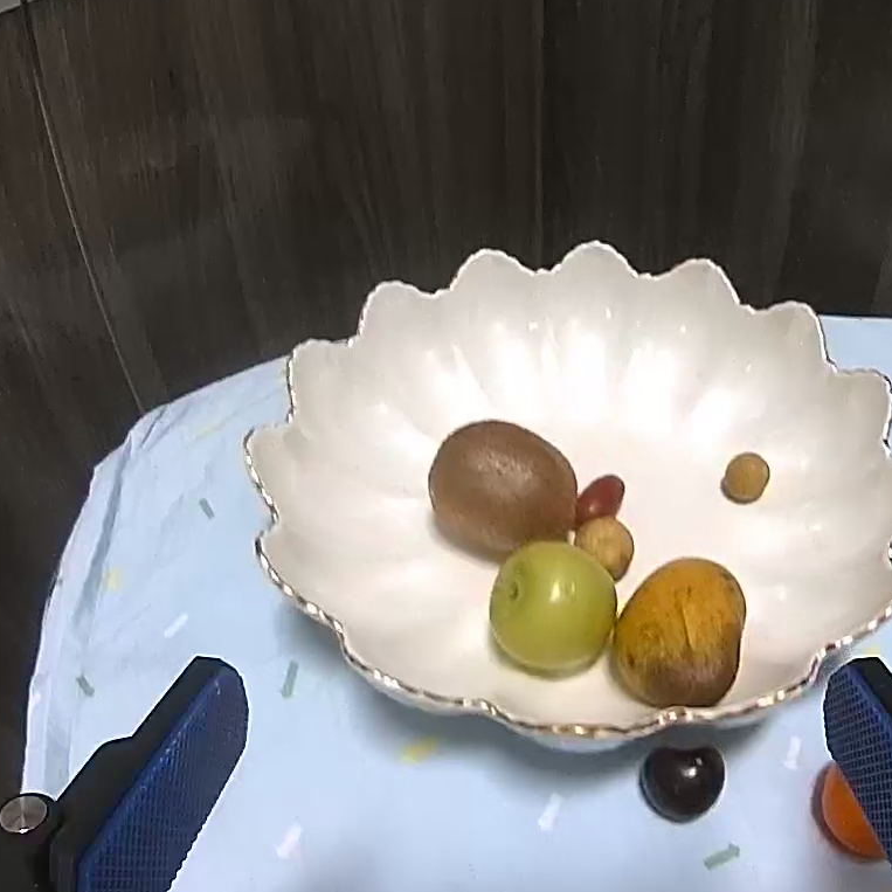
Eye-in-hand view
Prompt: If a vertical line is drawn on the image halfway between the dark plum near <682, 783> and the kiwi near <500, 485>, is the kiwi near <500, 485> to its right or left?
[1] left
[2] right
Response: [1]

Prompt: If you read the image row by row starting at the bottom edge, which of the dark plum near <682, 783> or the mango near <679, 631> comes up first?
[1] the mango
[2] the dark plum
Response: [2]

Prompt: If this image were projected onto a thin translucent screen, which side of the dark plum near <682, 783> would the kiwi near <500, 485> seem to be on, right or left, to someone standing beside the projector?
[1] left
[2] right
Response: [1]

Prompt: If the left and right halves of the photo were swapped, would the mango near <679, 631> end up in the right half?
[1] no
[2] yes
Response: [1]

